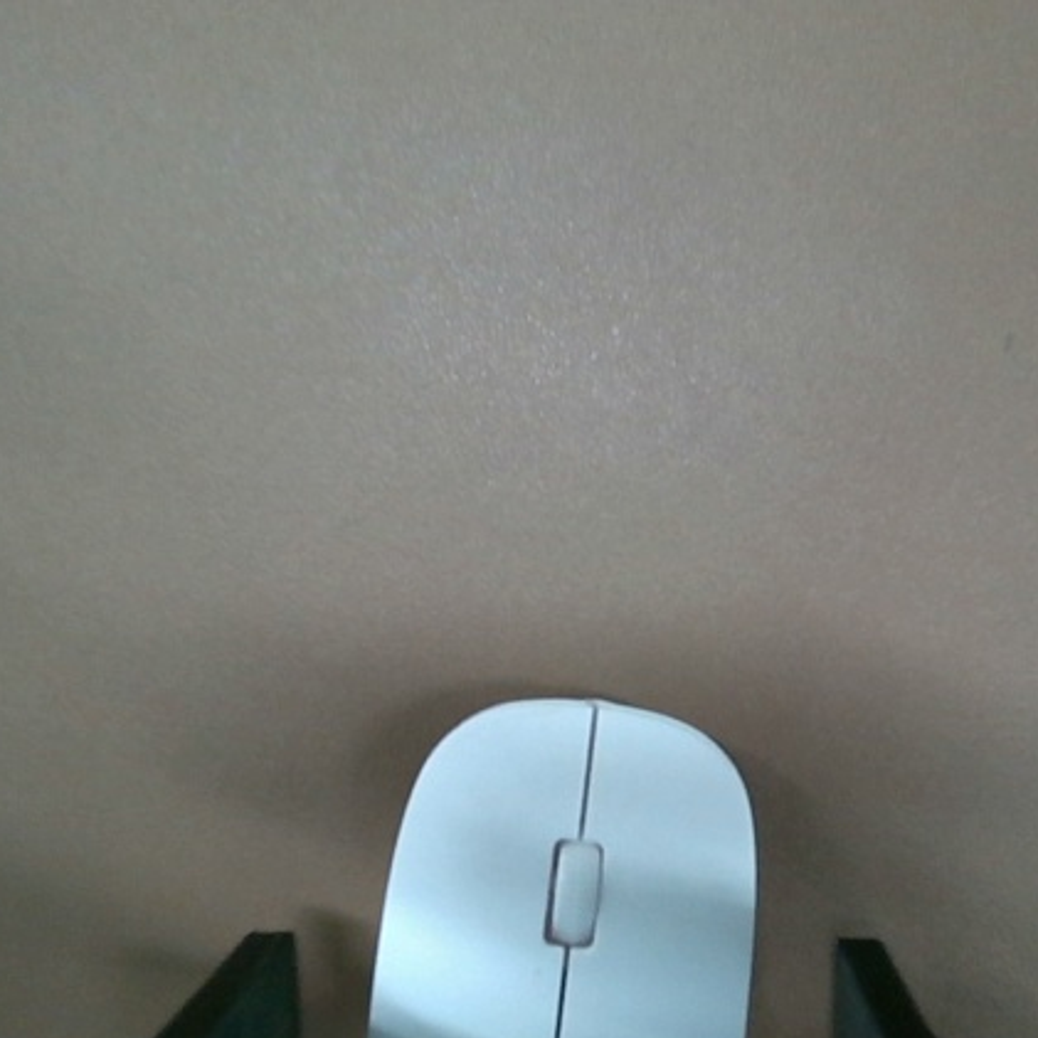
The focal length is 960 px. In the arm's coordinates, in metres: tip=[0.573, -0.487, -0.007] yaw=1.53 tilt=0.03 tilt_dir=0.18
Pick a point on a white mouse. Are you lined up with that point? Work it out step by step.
White mouse: pixel (563, 965)
Spot straight below the gripper: (566, 963)
Gap right in the picture ≈ 0.001 m
Gap up in the picture ≈ 0.011 m
Picture right, in the arm's axes = (cos(yaw), sin(yaw)) = (cos(1.53), sin(1.53)) = (0.041, 0.999)
Picture up, in the arm's axes = (-sin(yaw), cos(yaw)) = (-0.999, 0.041)
Move = gap right × picture right + gap up × picture up = 0.001 × (0.041, 0.999) + 0.011 × (-0.999, 0.041) = (-0.011, 0.001) m
New position = tip + move = (0.573, -0.487) + (-0.011, 0.001) = (0.562, -0.486) m
Distance to move = √((-0.011)² + 0.001²) = 0.011 m
Lined up (within 0.02 m)? 0.011 < 0.02, so yes
